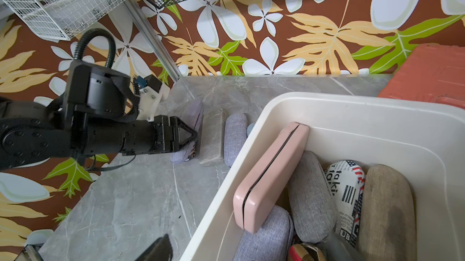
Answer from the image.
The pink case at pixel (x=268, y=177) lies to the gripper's right.
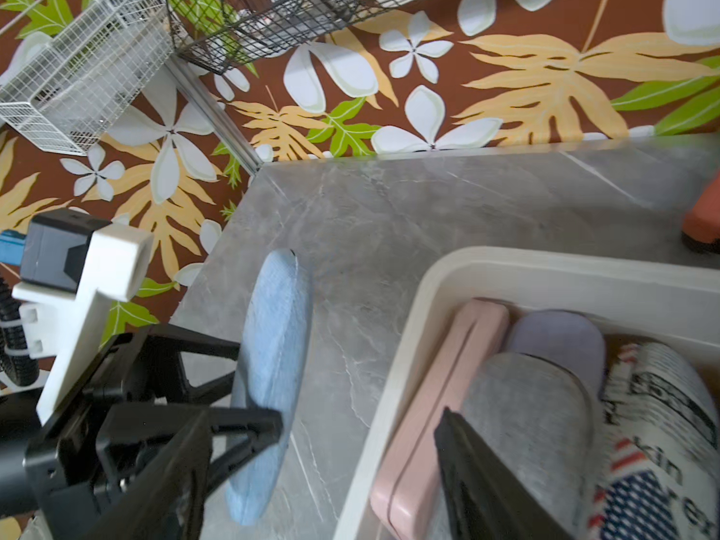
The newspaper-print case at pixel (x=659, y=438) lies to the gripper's right.
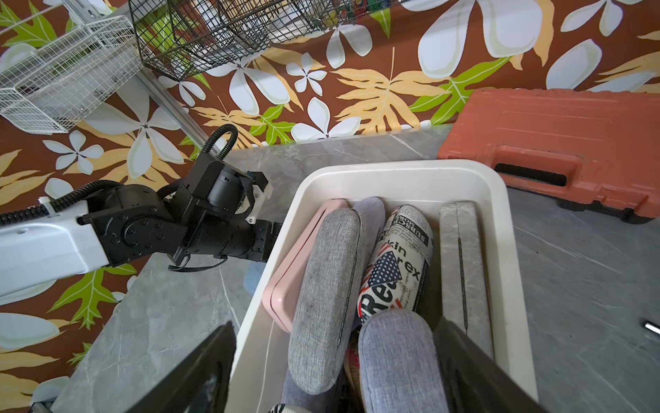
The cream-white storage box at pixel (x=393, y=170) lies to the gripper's right.
